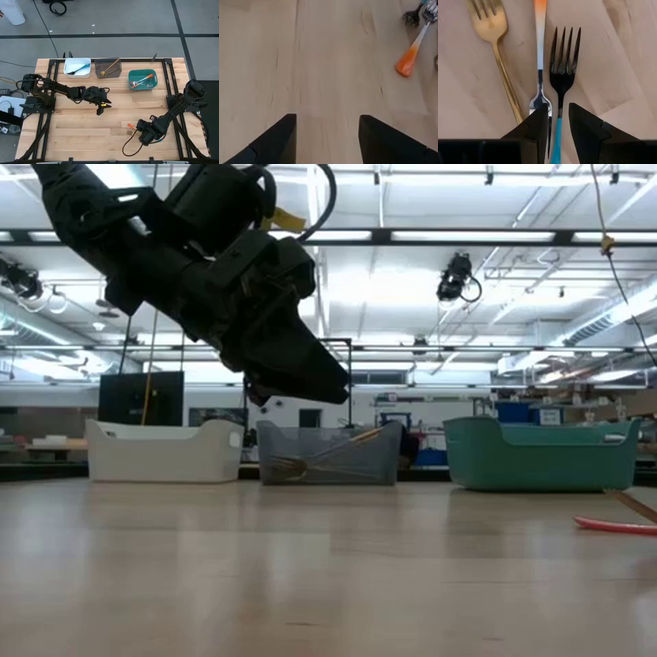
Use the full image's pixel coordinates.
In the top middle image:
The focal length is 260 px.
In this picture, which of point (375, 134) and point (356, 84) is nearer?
point (375, 134)

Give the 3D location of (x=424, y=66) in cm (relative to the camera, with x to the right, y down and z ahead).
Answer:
(10.3, -1.7, 29.3)

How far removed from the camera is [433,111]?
0.26m

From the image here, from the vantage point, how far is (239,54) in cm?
21.7

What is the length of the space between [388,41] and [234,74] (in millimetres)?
174

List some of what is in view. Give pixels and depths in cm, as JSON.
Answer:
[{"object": "orange-handled fork", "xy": [415, 46], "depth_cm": 30.0}]

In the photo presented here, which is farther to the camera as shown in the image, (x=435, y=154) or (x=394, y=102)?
(x=394, y=102)

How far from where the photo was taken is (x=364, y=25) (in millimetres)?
299

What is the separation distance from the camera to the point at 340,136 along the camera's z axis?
0.21 meters

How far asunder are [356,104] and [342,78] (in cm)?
2.9

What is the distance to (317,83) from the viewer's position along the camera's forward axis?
229 millimetres

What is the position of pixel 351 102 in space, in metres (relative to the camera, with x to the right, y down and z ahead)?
(0.019, 0.018, 0.230)

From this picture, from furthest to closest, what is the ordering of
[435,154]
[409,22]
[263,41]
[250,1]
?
[409,22]
[250,1]
[263,41]
[435,154]

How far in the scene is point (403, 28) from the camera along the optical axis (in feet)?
1.06

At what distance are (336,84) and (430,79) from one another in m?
0.11

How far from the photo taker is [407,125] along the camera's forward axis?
0.777 feet

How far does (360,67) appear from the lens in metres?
0.26

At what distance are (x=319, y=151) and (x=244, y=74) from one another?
8.6 cm
